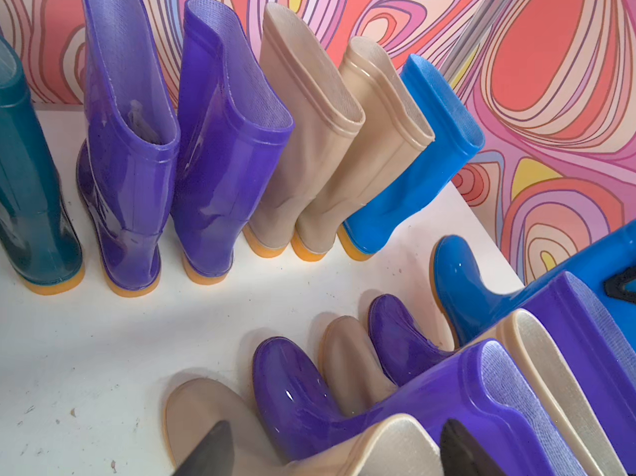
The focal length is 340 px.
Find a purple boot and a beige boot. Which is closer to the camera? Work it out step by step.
Purple boot: at (236, 121), depth ≈ 24.5 cm
Beige boot: at (396, 133), depth ≈ 36.0 cm
Depths: 24.5 < 36.0
Answer: purple boot
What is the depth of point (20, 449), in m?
0.300
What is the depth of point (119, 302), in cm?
39.5
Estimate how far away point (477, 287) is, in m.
0.511
